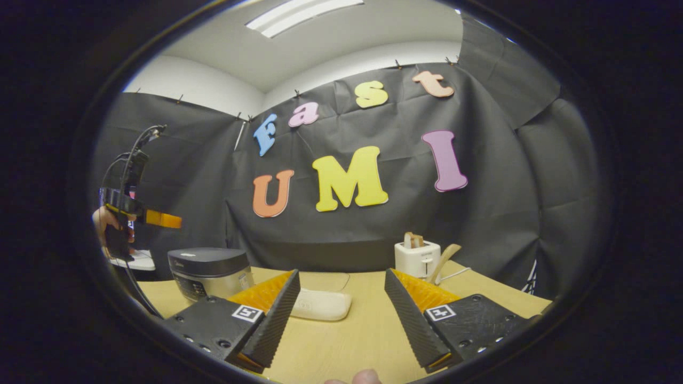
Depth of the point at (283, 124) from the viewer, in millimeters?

1095 millimeters.

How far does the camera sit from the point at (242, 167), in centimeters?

116.6 centimeters.

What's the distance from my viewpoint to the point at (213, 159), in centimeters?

105.8 centimeters.

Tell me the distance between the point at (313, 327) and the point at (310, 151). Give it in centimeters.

94.0 centimeters.

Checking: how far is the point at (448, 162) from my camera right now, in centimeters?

62.5 centimeters.

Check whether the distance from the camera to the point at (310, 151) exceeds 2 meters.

Nope.

